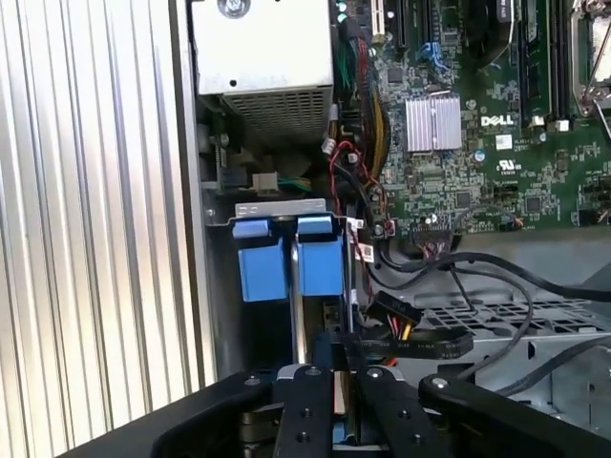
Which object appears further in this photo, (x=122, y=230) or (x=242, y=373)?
(x=122, y=230)

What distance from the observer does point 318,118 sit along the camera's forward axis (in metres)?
0.229

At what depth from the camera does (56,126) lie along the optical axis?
342mm

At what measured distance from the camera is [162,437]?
78 millimetres

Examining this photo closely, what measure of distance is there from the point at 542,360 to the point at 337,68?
247 millimetres

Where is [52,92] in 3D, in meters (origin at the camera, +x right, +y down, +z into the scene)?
(-0.230, -0.130, 0.341)

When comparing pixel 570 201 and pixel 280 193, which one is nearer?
pixel 280 193

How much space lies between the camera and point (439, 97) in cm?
30.4

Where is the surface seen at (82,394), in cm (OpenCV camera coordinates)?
(-20.8, 15.0, 35.1)

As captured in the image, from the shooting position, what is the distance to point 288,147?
0.310 m

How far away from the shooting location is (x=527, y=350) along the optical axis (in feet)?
0.794

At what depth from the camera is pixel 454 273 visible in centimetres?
31.0

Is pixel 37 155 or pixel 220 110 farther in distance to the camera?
pixel 37 155

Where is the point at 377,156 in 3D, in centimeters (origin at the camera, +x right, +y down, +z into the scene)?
(5.0, -5.3, 25.8)

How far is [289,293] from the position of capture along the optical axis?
19.3cm

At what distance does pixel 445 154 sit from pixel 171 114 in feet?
0.793

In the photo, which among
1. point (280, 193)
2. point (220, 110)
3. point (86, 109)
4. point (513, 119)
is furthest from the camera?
point (86, 109)

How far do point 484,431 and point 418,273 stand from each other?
0.828ft

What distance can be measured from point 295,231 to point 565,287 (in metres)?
0.237

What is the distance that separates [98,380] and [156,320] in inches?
3.14

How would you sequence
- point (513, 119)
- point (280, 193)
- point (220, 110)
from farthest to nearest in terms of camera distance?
1. point (513, 119)
2. point (280, 193)
3. point (220, 110)

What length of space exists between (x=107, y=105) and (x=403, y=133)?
0.264m

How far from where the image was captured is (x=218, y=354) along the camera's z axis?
19.4 centimetres
